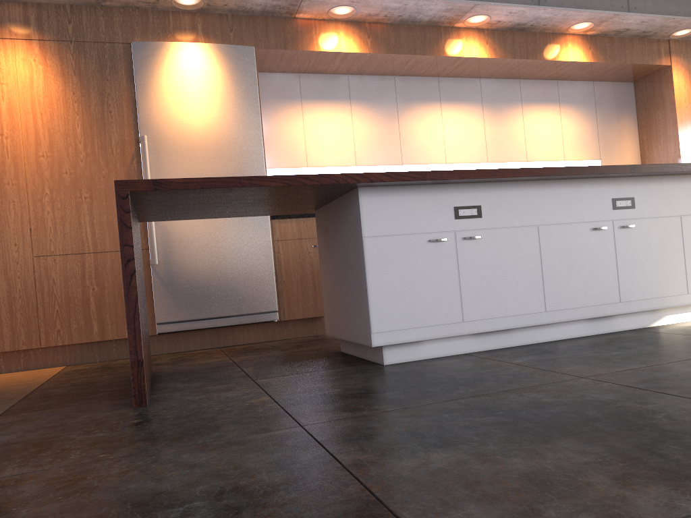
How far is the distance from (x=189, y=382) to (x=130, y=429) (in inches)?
38.5

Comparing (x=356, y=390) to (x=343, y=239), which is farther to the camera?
(x=343, y=239)

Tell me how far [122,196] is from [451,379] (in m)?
1.58

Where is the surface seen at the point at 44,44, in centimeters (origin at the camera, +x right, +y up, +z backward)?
(-244, 170, -445)

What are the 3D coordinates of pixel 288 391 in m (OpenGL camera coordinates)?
(-0.35, -0.51, -2.56)

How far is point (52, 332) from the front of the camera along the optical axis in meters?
4.40

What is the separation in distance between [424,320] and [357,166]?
304 centimetres

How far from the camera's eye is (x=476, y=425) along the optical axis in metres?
1.73

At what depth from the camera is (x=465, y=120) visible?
20.4 ft

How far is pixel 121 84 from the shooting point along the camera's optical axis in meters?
4.62

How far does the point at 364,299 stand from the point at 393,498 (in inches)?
72.4

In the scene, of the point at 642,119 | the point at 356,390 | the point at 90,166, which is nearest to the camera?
the point at 356,390

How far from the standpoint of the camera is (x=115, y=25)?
4.62m

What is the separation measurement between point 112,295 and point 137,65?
5.88 ft

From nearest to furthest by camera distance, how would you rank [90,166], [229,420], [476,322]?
[229,420] → [476,322] → [90,166]

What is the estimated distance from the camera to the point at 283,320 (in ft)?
16.5

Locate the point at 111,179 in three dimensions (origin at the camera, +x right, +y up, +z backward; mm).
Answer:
(-1983, 706, -4569)

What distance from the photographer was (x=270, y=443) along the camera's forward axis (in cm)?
174

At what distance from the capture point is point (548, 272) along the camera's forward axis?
3338 mm

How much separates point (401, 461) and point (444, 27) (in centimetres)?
496

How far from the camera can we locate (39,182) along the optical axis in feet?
14.5

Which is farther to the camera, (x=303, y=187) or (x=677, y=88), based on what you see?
(x=677, y=88)

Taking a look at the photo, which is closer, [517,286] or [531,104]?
[517,286]
